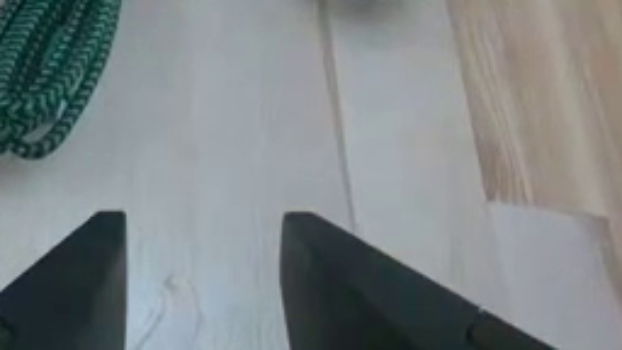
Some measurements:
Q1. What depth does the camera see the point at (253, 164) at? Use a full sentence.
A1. In camera coordinates, the point at (253, 164) has a depth of 20cm.

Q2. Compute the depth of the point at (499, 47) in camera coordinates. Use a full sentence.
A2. The camera is separated from the point at (499, 47) by 26cm.

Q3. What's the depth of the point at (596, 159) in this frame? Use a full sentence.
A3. The point at (596, 159) sits 26cm from the camera.

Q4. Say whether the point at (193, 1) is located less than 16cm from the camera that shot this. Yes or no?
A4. No.

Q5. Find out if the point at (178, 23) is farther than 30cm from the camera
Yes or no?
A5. No.

